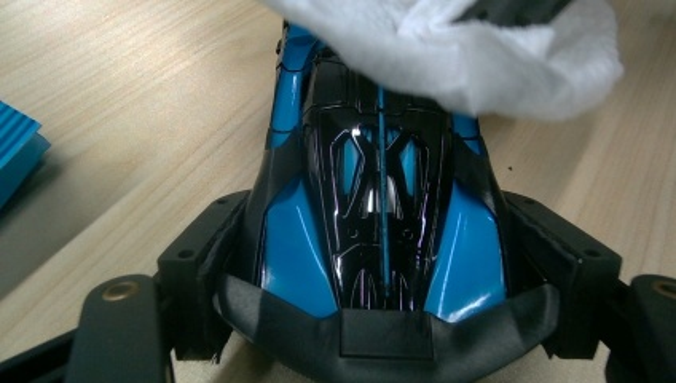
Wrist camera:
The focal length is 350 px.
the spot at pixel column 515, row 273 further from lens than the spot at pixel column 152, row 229 Nope
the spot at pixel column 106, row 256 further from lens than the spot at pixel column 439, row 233 Yep
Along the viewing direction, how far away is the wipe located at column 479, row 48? Seen from the camera, the wipe located at column 479, row 48 lies at a depth of 0.088 m.
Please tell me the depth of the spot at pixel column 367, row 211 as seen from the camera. The camera sees the spot at pixel column 367, row 211 at a depth of 0.075 m.
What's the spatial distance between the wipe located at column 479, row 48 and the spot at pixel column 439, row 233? Measured point to point, the wipe located at column 479, row 48 and the spot at pixel column 439, row 233 are 0.050 m apart.
